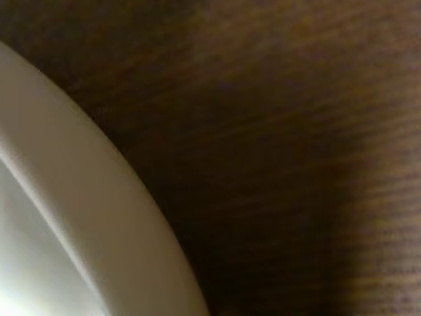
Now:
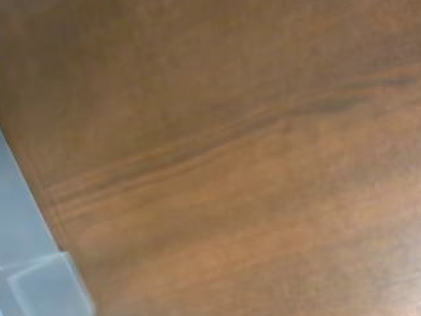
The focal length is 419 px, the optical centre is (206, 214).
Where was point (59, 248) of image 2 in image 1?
out of view
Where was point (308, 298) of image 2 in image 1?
out of view
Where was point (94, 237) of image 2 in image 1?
out of view
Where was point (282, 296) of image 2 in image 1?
out of view
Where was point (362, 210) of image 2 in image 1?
out of view
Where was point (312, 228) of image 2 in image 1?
out of view
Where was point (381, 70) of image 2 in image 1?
out of view
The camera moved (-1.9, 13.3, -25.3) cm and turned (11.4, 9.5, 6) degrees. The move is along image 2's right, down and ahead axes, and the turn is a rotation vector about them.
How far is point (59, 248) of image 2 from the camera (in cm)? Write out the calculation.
In image 1: out of view, so can't triangulate
Depth ≈ 39.5 cm
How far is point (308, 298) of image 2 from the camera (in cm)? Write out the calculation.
In image 1: out of view, so can't triangulate
Depth ≈ 35.3 cm
